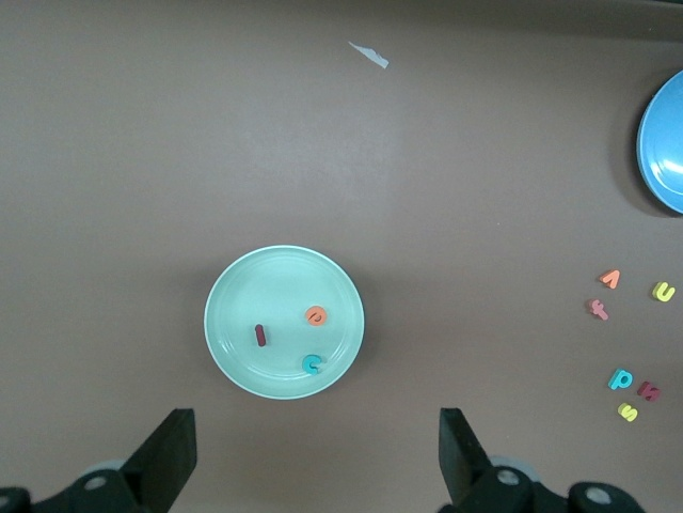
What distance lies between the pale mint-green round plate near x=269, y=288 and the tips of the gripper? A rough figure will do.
About 37 cm
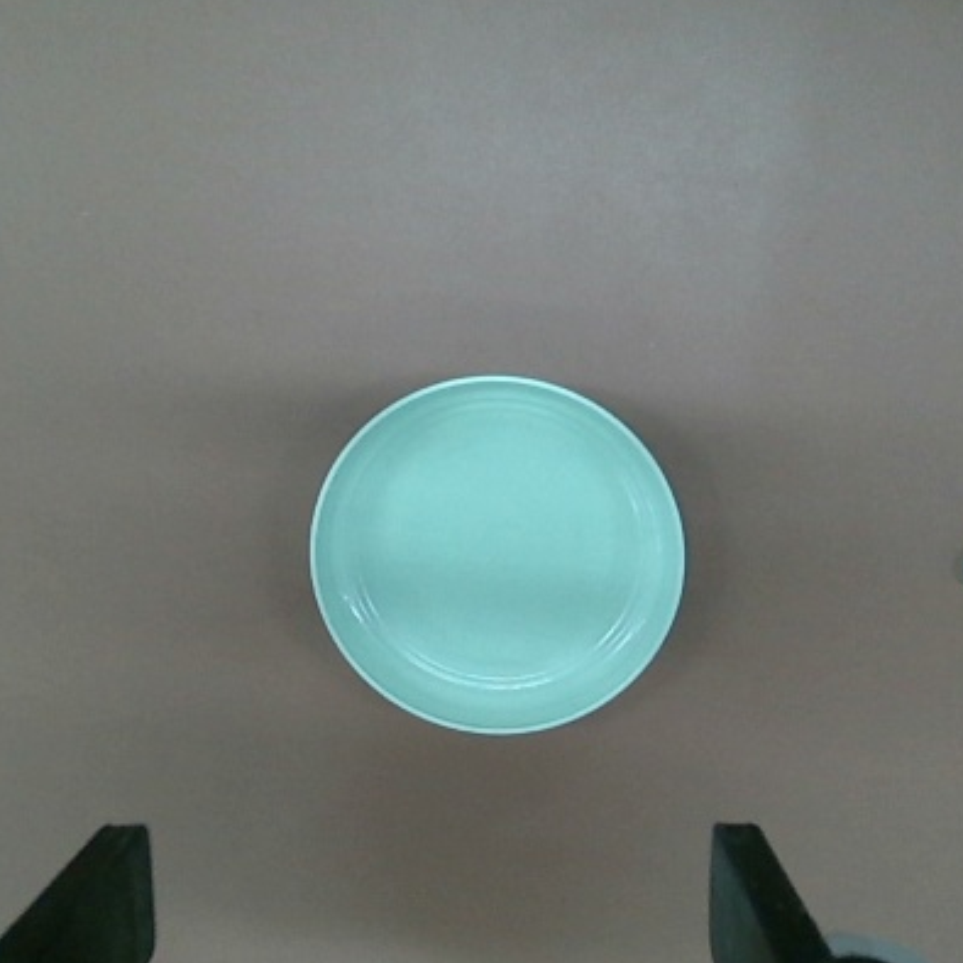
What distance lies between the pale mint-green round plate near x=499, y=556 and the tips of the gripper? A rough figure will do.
About 36 cm
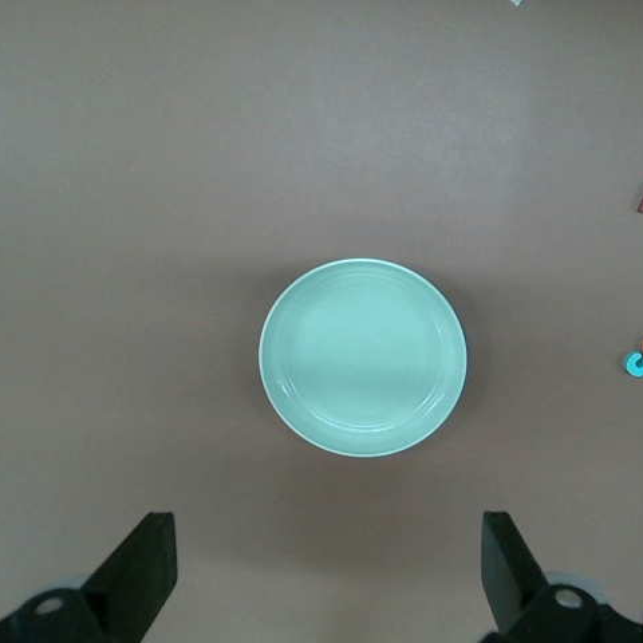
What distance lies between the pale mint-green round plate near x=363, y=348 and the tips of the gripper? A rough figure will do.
About 35 cm
